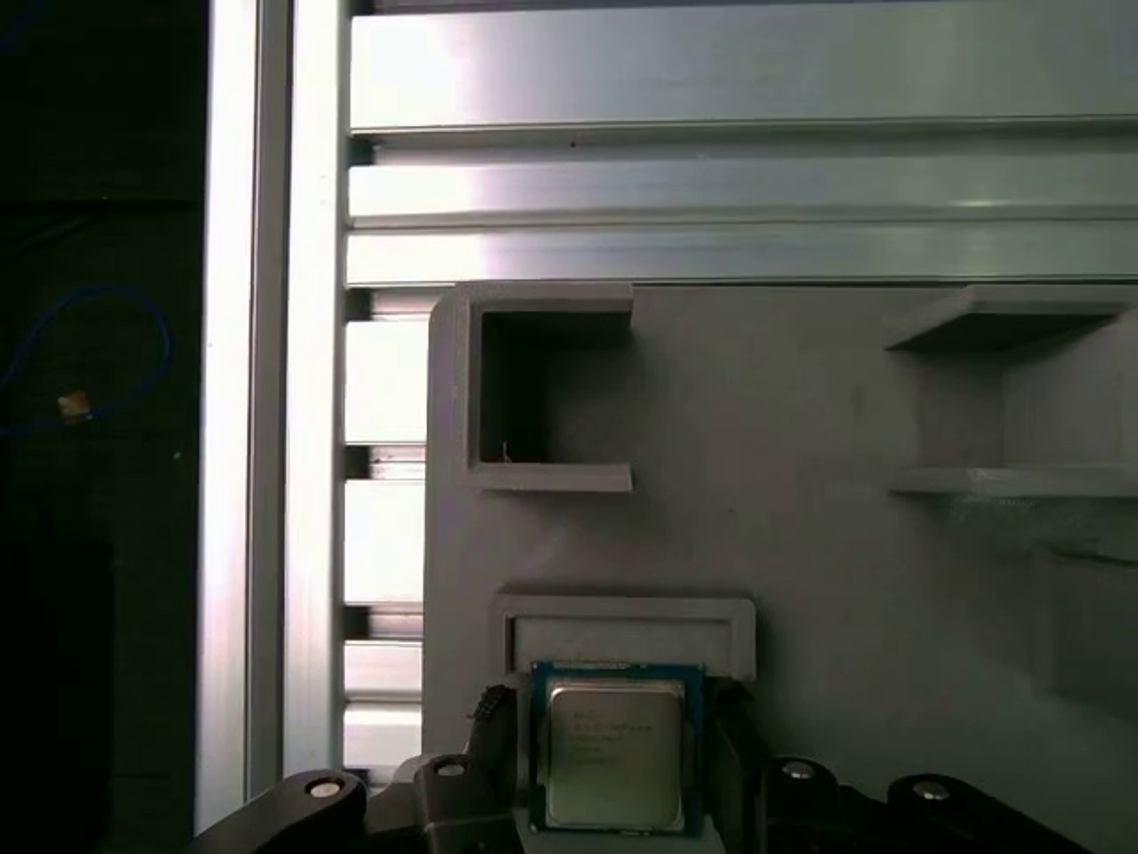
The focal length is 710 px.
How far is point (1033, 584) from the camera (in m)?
0.16
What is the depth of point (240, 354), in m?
0.18
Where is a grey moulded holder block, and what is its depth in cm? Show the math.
Position in the image: (523, 330)
Edges: (545, 285), (545, 490)
Span in pixels = 490 - 285 = 205 px
True span ≈ 3.9 cm
Depth = focal length * true span / span in pixels = 710 * 3.9 / 205 = 13.5 cm
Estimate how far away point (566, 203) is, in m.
0.18
